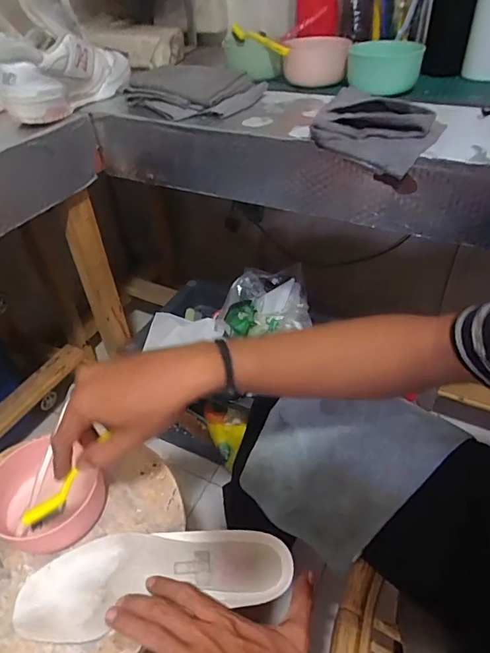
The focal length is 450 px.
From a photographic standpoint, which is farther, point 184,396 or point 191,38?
point 191,38

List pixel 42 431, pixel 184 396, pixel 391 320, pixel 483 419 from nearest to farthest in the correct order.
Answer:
pixel 184 396, pixel 391 320, pixel 483 419, pixel 42 431

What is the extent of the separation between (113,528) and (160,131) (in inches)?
20.95

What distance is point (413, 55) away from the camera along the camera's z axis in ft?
2.09

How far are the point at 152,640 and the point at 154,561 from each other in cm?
8.2

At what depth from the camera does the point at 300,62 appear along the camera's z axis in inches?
27.23

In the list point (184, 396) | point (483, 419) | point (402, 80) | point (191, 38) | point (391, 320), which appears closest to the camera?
point (184, 396)

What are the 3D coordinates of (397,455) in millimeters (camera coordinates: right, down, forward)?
(168, 143, 503)

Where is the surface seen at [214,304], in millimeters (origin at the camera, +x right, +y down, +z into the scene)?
(-74, -55, 1125)

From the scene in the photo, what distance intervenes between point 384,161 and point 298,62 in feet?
0.93

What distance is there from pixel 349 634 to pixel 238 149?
0.59m

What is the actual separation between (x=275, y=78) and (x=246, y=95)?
87 millimetres

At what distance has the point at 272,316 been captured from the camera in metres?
0.86

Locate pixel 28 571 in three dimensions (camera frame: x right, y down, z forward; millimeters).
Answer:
(-213, 242, 448)

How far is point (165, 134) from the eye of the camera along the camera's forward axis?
0.66m

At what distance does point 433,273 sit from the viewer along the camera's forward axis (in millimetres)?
1163

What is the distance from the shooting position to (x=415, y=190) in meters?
0.54

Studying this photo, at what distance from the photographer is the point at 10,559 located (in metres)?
0.46

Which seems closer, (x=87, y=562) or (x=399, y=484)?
(x=87, y=562)

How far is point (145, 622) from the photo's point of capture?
1.228ft

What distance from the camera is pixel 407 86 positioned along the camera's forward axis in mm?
649

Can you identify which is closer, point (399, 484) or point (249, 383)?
point (249, 383)

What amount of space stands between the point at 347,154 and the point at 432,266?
70.5cm
